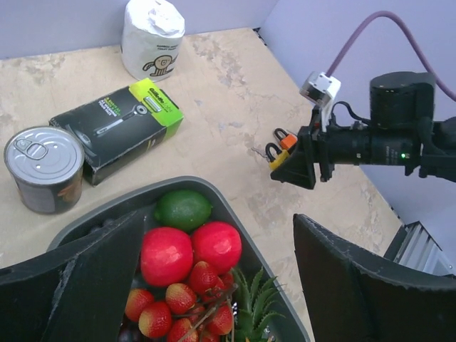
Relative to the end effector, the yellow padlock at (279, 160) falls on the right.
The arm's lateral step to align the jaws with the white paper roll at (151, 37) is 125 mm left.
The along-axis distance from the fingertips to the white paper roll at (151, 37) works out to 399 mm.
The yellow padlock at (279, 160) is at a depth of 483 mm.
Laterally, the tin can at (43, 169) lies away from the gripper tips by 196 mm left.
